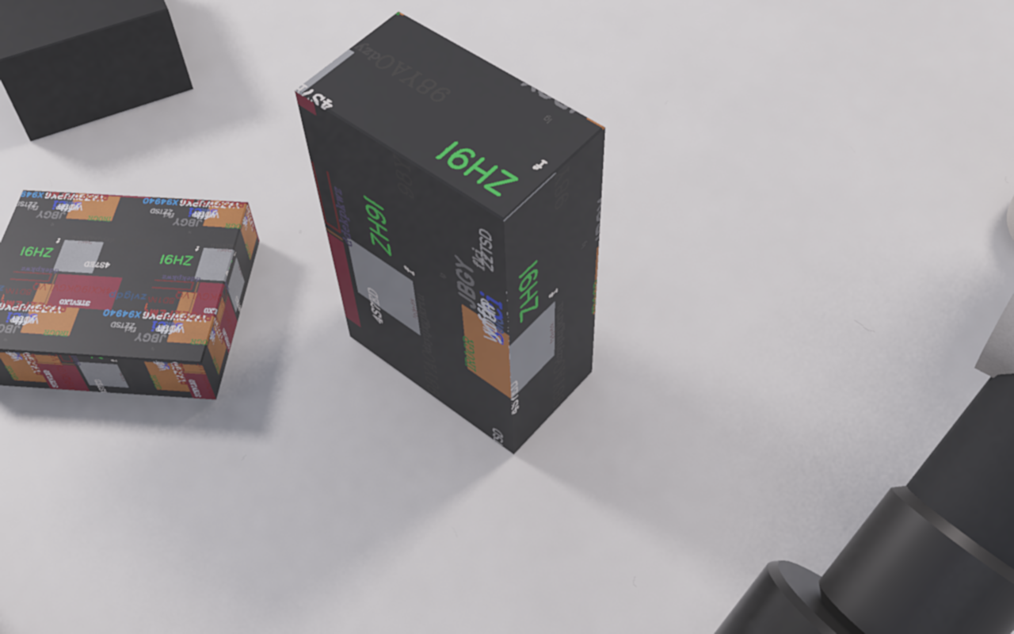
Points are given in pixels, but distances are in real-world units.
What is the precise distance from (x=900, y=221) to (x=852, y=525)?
0.600 ft

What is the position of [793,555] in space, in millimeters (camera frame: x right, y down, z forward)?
(125, 104, 532)

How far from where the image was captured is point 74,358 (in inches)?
22.33

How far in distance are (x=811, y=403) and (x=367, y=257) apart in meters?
0.220

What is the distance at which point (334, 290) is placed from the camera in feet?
2.047

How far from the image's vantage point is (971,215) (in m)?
0.642

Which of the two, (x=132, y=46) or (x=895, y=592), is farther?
(x=132, y=46)

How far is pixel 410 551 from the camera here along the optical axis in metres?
0.537

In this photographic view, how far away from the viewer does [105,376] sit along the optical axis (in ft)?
1.894

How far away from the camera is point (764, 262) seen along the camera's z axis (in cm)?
62.7

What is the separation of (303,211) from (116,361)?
138mm

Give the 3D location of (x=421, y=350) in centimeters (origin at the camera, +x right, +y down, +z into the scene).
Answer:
(-3.9, 1.5, 55.7)

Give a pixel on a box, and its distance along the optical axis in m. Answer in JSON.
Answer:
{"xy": [122, 292], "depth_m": 0.585}

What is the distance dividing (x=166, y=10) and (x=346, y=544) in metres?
0.316

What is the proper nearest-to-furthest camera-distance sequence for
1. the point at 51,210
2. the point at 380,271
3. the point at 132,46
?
the point at 380,271
the point at 51,210
the point at 132,46

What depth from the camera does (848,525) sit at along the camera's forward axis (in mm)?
539

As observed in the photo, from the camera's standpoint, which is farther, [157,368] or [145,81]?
[145,81]

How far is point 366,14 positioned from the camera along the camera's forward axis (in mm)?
748
